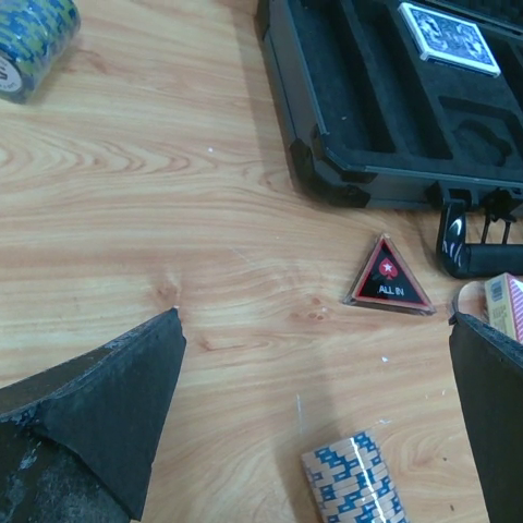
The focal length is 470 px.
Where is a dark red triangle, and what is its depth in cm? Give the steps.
Pixel: (387, 289)
Endpoints: (363, 267), (431, 304)
Span in the image = √((431 - 363)² + (304 - 267)²) = 77 px
Real span ≈ 5.6 cm
Distance from the camera = focal length · real span / span in the image = 470 · 5.6 / 77 = 34.2 cm
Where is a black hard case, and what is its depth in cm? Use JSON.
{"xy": [463, 122], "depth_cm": 40.2}
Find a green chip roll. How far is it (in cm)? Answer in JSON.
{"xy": [14, 43], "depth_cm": 25.1}
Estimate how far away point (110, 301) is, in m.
0.249
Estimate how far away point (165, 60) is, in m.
0.344
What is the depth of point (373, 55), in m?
0.398
